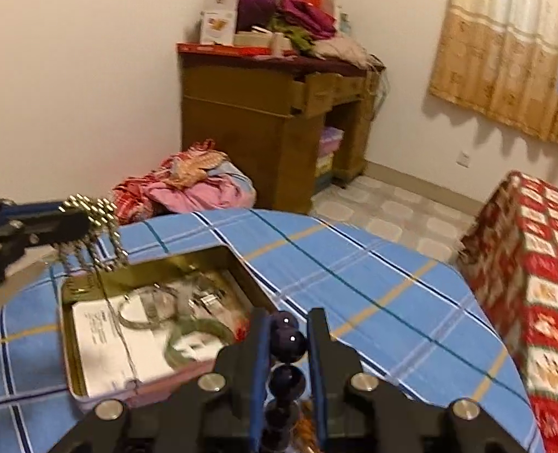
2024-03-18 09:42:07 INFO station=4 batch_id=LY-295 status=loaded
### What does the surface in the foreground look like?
It is covered with a blue cloth with a plaid pattern of white, dark and yellow lines.

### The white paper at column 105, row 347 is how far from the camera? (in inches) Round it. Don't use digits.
Eleven inches.

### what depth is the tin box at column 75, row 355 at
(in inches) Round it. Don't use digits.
Ten inches.

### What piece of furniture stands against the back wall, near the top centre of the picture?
It is a brown wooden desk with things piled on top.

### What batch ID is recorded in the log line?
LY-295

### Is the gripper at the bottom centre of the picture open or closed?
Slightly open, around some dark beads

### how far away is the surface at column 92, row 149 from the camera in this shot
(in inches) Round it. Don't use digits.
Forty-five inches.

